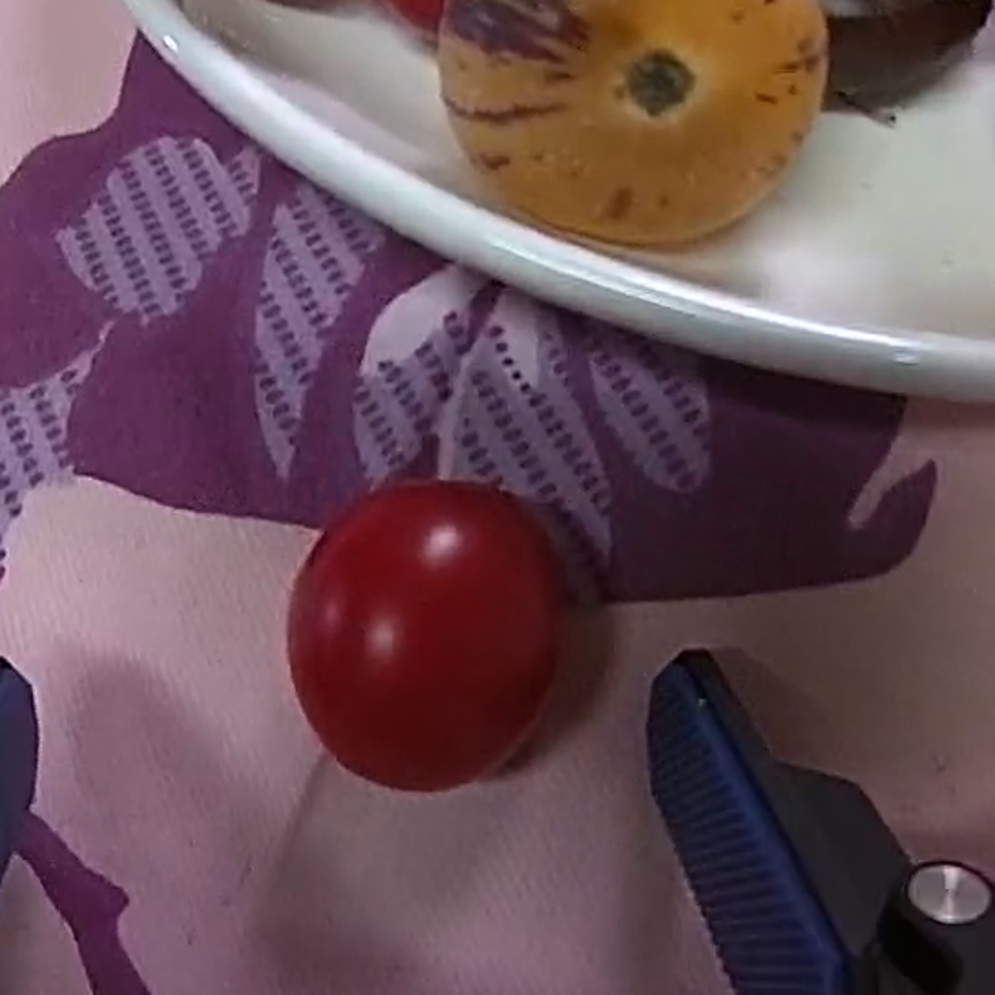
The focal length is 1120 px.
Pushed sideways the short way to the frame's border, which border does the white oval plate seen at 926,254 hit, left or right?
right

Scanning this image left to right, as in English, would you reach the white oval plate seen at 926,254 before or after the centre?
after

